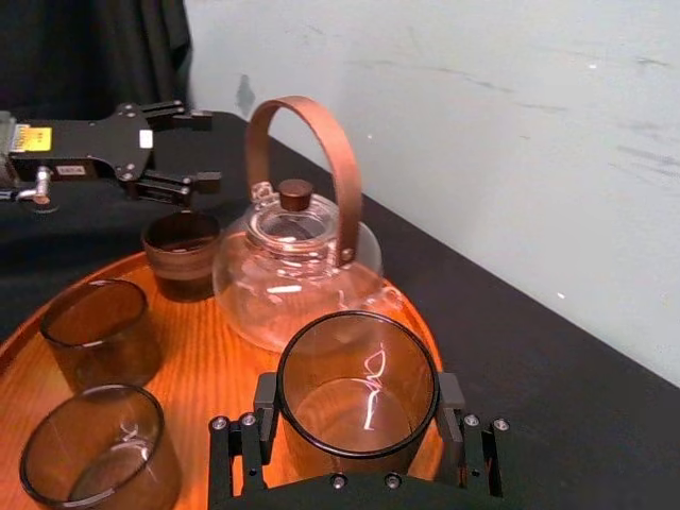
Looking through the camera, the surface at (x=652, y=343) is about 34.5 centimetres away.
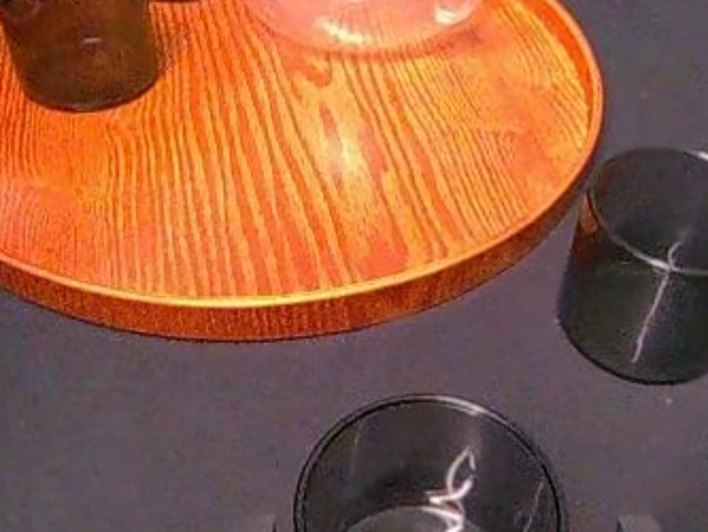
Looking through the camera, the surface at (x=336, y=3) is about 41.3 centimetres away.
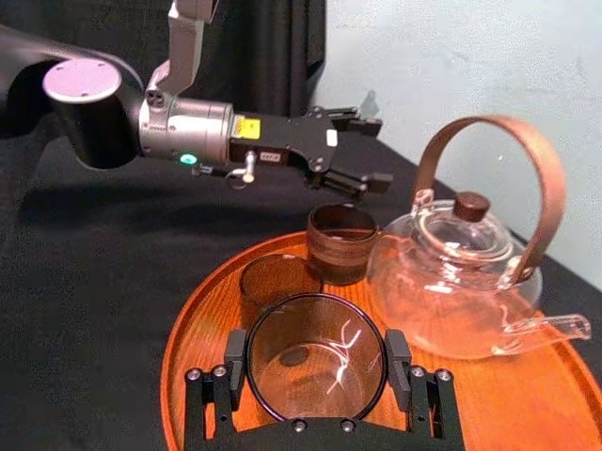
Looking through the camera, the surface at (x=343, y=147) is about 71.1 centimetres away.
